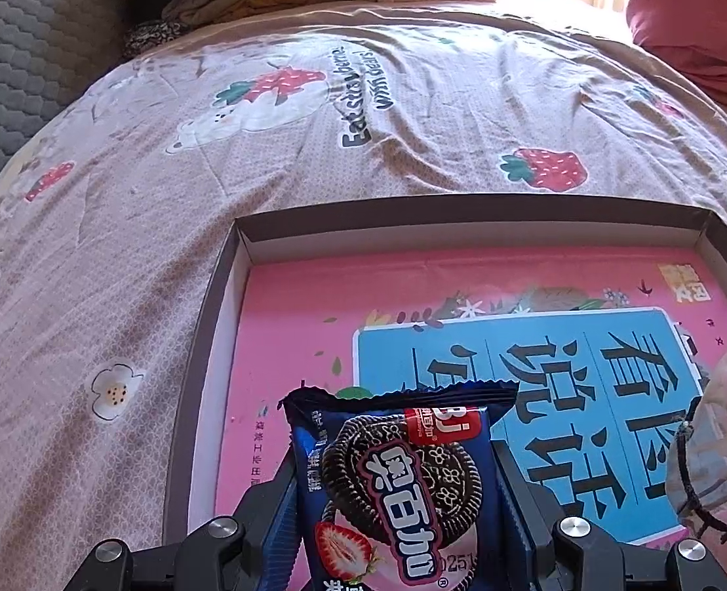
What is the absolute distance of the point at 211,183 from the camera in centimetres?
27.4

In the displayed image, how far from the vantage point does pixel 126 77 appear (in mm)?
531

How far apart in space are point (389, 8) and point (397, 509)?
0.811m

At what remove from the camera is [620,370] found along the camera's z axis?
15.6 centimetres

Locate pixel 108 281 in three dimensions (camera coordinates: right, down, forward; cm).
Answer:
(-16.3, -1.4, 22.1)

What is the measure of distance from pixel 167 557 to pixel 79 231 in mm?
290

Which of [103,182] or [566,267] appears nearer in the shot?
[566,267]

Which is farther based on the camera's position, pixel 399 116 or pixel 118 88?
pixel 118 88

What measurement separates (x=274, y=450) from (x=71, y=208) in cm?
30.2

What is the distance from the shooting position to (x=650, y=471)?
0.403 ft

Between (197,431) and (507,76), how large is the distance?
43.1 centimetres

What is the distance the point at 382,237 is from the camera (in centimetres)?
21.2

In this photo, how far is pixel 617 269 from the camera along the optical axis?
0.196 meters

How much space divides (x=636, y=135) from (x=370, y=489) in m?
0.393

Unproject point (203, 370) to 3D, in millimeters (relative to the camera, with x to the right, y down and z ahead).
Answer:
(-66, 29, 155)

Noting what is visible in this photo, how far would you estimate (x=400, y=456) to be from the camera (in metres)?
0.093

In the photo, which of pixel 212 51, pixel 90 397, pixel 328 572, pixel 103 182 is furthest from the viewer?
pixel 212 51

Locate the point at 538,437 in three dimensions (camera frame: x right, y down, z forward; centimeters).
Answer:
(6.9, 5.5, 14.1)

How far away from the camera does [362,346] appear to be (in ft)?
0.589

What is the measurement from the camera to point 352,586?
0.076 meters

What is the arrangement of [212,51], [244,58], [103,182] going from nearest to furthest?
1. [103,182]
2. [244,58]
3. [212,51]

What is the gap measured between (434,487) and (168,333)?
15.9cm

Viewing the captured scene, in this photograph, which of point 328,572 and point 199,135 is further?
point 199,135
